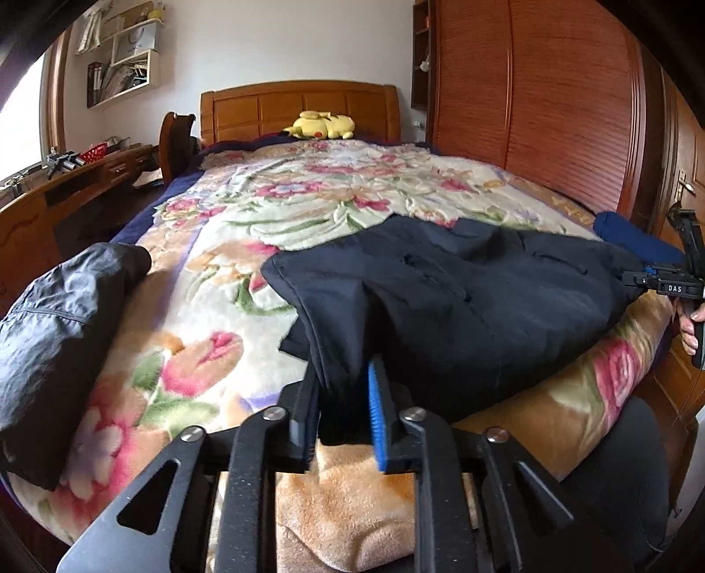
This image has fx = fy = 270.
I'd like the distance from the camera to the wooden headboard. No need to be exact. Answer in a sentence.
Looking through the camera, the wooden headboard is about 1496 millimeters away.
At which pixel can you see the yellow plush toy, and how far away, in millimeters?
x=320, y=126, 1427 millimeters
